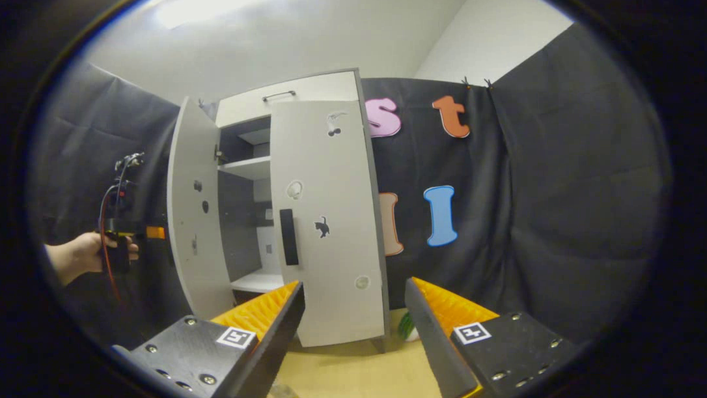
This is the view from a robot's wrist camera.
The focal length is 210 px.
<question>How much distance separates the camera from the surface at (225, 73), in cm? Tell me briefly.</question>
<answer>About 167.9 cm.</answer>
<question>How far away from the viewer does the surface at (284, 155) sit, in cm? Tell me briefly.</question>
<answer>56.6 cm or so.</answer>
<question>Okay, the surface at (292, 227) versus the surface at (519, 268): which one's closer to the camera? Answer in a sentence.</question>
<answer>Pretty sure it's the surface at (292, 227).</answer>
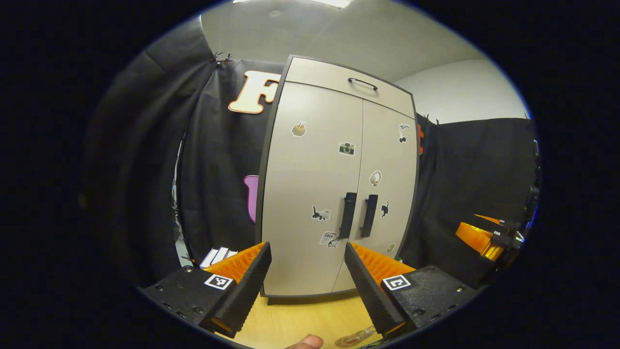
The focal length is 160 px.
<question>How much distance separates the camera from the surface at (419, 249), in cm? Tell me briefly.</question>
<answer>About 106.5 cm.</answer>
<question>How far away from the viewer does the surface at (216, 97) sit, in cm? Tell me briefly.</question>
<answer>58.3 cm or so.</answer>
<question>Okay, the surface at (258, 186) versus the surface at (230, 228): which one's closer to the camera? Answer in a sentence.</question>
<answer>Pretty sure it's the surface at (258, 186).</answer>
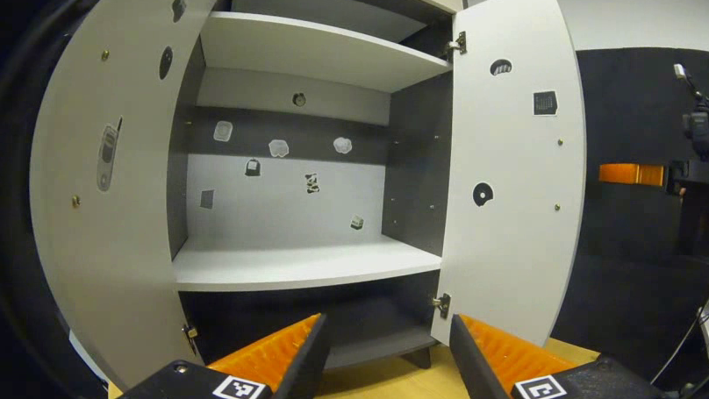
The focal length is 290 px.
<question>How much distance separates the camera from the surface at (227, 52), in cm? Tell me briefly.</question>
<answer>About 44.4 cm.</answer>
<question>How far away from the viewer does the surface at (334, 221) sit, in cm? Tell me briefly.</question>
<answer>66.5 cm or so.</answer>
<question>Okay, the surface at (247, 93) versus the surface at (447, 335): which one's closer to the camera? Answer in a sentence.</question>
<answer>Pretty sure it's the surface at (447, 335).</answer>
